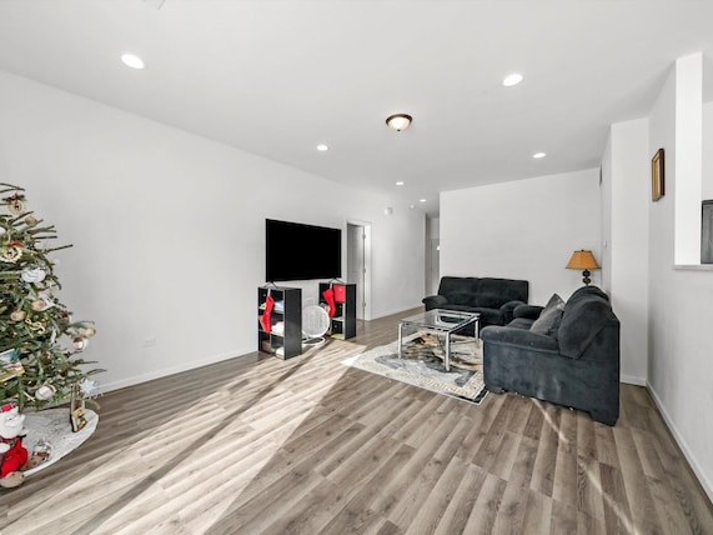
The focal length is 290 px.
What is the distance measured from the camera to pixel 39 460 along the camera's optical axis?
1713 millimetres

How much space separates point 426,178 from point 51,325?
16.3ft

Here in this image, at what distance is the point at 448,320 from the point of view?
400 centimetres

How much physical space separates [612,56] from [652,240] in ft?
5.64

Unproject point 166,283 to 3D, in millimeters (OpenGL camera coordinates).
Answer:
(-2103, -171, -3110)

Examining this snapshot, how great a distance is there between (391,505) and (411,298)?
6080 millimetres

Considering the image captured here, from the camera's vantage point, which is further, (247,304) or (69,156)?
(247,304)

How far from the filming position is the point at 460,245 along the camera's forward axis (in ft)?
19.5

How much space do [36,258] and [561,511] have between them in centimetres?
344

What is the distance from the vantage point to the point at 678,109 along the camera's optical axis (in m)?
2.21

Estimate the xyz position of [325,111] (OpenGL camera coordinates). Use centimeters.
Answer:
(-32, 152, -282)

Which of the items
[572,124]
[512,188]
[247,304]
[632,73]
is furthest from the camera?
[512,188]

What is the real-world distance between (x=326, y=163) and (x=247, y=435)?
358 centimetres

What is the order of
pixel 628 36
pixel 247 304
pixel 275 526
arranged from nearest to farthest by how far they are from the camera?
pixel 275 526 < pixel 628 36 < pixel 247 304

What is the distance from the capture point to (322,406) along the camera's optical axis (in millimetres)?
2502

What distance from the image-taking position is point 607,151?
3.49 metres

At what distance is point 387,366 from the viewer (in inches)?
135

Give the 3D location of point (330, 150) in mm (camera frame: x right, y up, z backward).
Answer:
(-362, 1541, -3812)

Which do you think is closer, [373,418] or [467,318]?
[373,418]

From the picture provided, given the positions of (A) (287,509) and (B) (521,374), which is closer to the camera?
(A) (287,509)

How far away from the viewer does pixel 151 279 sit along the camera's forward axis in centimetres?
299

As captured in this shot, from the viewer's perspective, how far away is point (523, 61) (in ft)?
7.09

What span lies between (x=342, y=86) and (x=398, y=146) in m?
1.45
